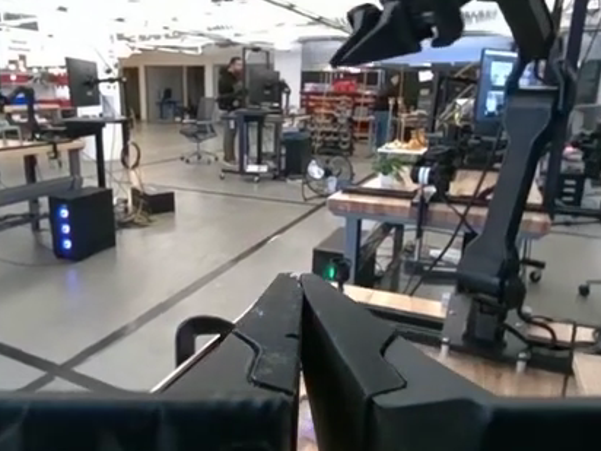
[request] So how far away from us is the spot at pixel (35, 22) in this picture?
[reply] 4.61 m
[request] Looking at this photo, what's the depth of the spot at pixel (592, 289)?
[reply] 3.25 m
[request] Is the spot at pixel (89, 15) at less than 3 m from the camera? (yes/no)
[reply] no
